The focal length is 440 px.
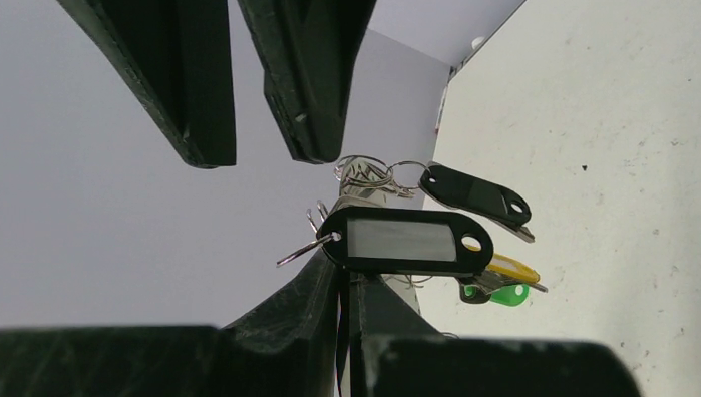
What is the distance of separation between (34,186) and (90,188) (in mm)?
77

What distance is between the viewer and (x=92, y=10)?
9.5 centimetres

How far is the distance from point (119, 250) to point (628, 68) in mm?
741

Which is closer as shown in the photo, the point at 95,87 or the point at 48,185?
the point at 48,185

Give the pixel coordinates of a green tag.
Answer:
(508,296)

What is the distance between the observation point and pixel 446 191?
17.3 centimetres

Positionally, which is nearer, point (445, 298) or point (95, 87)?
point (445, 298)

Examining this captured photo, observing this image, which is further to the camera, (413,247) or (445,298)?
(445,298)

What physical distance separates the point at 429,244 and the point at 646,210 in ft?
1.08

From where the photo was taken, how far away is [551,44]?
1.969 feet

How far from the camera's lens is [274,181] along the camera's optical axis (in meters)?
0.82

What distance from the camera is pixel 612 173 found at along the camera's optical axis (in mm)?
408

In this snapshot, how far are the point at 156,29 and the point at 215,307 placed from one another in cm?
68.8

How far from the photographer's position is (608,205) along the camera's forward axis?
0.40 meters

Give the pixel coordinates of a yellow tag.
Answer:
(512, 267)

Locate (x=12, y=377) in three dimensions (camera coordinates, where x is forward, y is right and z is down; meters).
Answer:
(0.032, -0.025, 0.013)

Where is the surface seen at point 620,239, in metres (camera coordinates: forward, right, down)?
(0.373, 0.238, 0.036)

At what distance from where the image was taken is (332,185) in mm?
857

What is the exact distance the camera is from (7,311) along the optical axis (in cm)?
63.5

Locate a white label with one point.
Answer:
(405,241)
